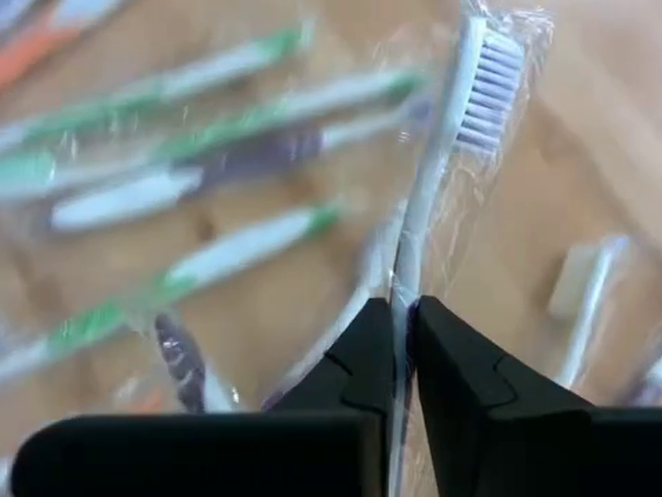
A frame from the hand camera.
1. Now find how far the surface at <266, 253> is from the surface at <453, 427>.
120mm.
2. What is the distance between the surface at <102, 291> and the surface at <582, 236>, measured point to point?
191mm.
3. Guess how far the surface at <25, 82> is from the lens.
208mm.
